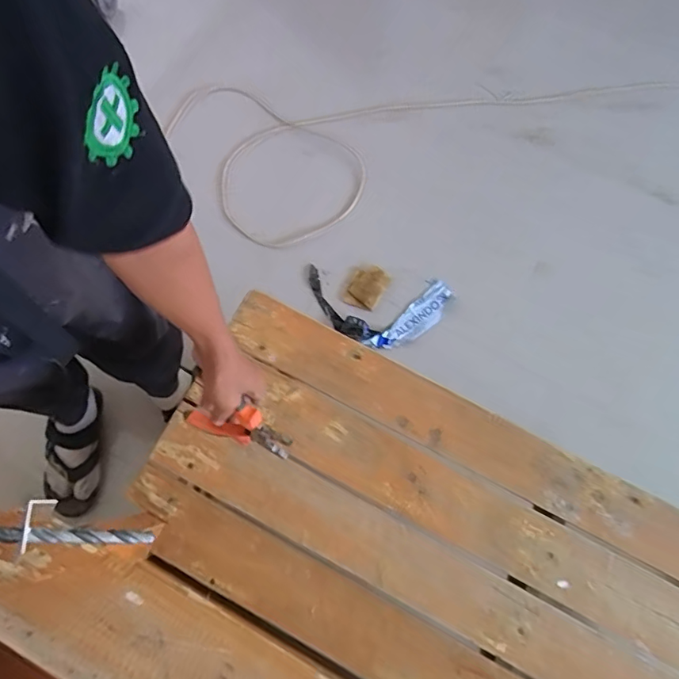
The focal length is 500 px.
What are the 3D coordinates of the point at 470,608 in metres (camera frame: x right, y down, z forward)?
(0.173, 0.353, 0.687)

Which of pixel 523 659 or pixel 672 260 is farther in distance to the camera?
pixel 672 260

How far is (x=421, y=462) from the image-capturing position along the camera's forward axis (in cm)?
72.7

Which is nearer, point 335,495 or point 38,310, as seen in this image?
point 38,310

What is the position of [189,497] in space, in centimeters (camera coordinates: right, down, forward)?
(-20.6, 21.7, 70.6)

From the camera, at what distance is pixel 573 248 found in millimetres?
1340

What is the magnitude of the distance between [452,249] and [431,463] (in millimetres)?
828

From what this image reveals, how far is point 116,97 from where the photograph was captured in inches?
10.57

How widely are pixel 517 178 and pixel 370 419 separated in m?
0.918

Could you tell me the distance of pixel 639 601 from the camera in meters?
0.699

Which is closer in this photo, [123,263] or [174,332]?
[123,263]

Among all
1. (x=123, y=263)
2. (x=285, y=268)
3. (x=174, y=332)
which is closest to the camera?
(x=123, y=263)

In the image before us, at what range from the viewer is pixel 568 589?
27.50 inches

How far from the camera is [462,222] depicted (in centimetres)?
140.1

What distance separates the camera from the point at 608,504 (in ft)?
2.378

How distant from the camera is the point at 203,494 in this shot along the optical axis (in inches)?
27.85

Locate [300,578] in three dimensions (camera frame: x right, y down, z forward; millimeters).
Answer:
(-52, 318, 692)

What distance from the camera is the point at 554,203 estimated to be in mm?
1326

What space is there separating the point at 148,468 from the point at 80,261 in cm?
30.0

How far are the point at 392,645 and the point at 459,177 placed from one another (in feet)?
3.694

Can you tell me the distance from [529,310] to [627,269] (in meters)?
0.264

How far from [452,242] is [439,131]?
308 mm

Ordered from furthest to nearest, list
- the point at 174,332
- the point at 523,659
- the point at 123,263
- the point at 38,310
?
the point at 174,332 → the point at 523,659 → the point at 38,310 → the point at 123,263
